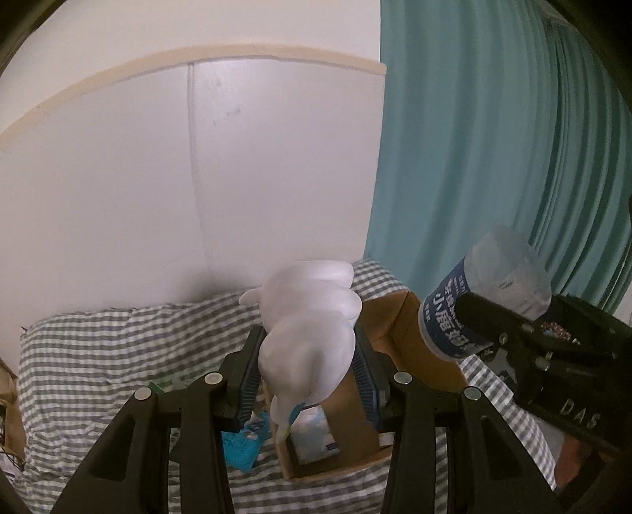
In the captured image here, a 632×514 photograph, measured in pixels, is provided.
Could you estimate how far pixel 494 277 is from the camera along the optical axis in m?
0.098

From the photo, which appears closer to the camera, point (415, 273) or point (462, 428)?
point (462, 428)

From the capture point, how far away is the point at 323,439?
0.256 metres

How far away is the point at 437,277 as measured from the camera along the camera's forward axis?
0.688m

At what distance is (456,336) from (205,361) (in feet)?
1.121

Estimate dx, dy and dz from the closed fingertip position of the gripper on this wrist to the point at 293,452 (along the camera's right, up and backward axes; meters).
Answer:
(-0.018, -0.197, -0.114)

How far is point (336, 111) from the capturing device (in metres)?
0.354

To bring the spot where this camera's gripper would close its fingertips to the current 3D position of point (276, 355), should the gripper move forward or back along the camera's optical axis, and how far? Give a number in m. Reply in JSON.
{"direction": "back", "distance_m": 0.043}

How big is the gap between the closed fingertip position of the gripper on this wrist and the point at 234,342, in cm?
26.3

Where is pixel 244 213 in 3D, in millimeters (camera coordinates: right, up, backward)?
(-105, 92, -387)

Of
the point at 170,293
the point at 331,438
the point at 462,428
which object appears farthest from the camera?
the point at 170,293

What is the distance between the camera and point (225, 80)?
0.844 feet

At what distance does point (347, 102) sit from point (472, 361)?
51.5 cm

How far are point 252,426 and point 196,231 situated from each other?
0.302 m

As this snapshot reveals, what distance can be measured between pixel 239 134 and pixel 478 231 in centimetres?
67.3

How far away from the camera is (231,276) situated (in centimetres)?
43.3

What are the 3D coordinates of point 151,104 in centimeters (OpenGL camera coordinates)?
(-21.9, 22.9, -22.7)

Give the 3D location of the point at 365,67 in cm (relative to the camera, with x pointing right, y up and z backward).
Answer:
(10.3, 36.7, -32.0)

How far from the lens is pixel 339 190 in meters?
0.442

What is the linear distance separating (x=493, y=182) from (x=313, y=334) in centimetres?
73.1

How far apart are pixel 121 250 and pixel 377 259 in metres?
0.553

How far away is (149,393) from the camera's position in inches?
2.45

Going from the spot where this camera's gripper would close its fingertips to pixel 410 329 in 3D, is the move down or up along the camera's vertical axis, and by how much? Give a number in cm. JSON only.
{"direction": "down", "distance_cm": 5.2}

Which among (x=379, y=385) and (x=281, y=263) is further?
(x=281, y=263)

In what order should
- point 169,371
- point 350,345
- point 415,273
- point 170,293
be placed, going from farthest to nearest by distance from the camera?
point 415,273
point 170,293
point 169,371
point 350,345

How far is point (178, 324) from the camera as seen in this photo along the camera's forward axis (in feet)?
1.173

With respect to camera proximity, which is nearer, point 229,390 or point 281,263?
point 229,390
